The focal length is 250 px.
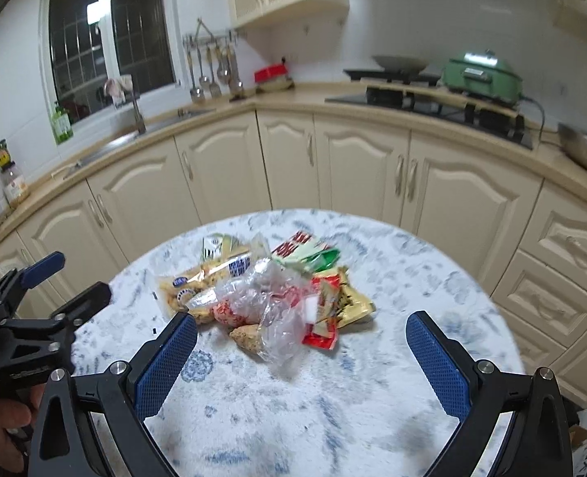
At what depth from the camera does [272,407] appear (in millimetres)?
176

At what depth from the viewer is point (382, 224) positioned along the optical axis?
0.35 metres

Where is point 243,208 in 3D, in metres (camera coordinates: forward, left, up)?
(1.338, 0.268, 0.162)

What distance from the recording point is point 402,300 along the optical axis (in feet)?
0.80

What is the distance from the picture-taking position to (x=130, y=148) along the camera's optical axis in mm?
819

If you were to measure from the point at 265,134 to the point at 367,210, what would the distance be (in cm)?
61.6

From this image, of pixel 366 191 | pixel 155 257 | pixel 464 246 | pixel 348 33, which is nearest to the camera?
pixel 155 257

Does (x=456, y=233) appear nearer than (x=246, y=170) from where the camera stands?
Yes

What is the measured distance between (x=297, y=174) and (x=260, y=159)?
0.27 m

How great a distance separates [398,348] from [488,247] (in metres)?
0.58

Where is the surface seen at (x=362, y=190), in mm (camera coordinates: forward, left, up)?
(861, -243, 169)

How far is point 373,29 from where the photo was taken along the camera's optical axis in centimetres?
89.1

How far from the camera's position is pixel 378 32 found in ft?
2.90

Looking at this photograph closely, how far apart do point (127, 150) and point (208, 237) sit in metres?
0.81

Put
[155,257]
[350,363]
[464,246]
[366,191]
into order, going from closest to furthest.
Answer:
[350,363] → [155,257] → [464,246] → [366,191]

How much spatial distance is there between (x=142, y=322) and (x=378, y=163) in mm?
746

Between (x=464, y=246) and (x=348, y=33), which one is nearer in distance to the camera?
(x=464, y=246)

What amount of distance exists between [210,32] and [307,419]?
5.959 feet

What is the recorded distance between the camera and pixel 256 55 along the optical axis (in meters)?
1.37

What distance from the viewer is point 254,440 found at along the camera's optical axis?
0.15m

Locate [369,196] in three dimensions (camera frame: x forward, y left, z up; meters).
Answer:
(0.849, -0.265, 0.146)

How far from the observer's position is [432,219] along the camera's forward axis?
0.68 m
